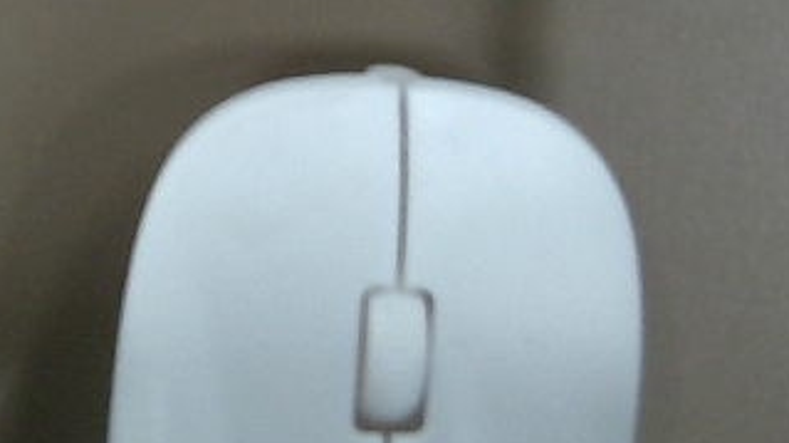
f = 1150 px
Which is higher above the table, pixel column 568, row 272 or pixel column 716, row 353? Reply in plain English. Of pixel column 568, row 272 and pixel column 716, row 353, pixel column 568, row 272 is higher.
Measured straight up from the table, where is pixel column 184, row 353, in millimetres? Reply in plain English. Measured up from the table, pixel column 184, row 353 is at 22 mm.
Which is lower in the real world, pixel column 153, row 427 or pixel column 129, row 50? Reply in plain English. The one that's lower is pixel column 129, row 50.
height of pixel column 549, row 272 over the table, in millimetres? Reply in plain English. Pixel column 549, row 272 is 21 mm above the table.
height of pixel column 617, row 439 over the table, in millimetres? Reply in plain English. Relative to the table, the height of pixel column 617, row 439 is 24 mm.
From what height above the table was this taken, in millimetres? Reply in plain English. The lens's height over the table is 124 mm.
